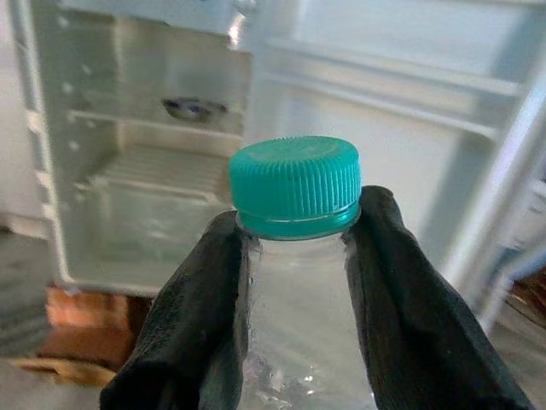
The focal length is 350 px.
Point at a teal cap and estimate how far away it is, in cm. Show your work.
Location: (295, 187)
Opposite edges: (231, 193), (362, 184)
Span in pixels = √((362 − 231)² + (193 − 184)²) = 131 px
True span ≈ 2.8 cm
Distance from the camera = focal length × true span / span in pixels = 350 × 2.8 / 131 = 7.5 cm
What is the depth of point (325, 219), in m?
0.071
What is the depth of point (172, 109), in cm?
77.8
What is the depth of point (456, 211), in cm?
46.6
